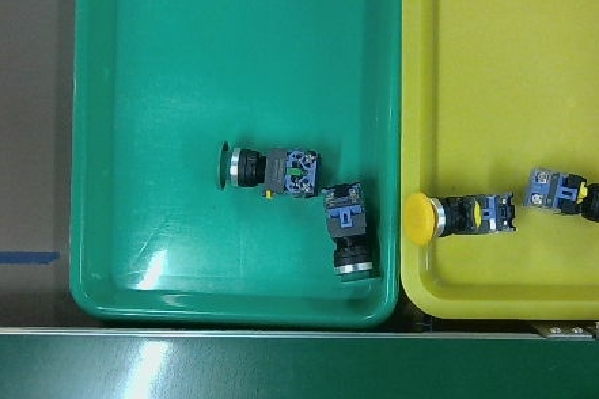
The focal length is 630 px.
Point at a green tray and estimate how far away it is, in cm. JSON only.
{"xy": [241, 34], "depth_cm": 49.7}
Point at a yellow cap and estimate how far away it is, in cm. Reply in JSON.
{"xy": [419, 213], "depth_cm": 44.6}
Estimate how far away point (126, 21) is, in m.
0.499
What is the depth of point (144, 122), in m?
0.502
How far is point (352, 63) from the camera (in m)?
0.495
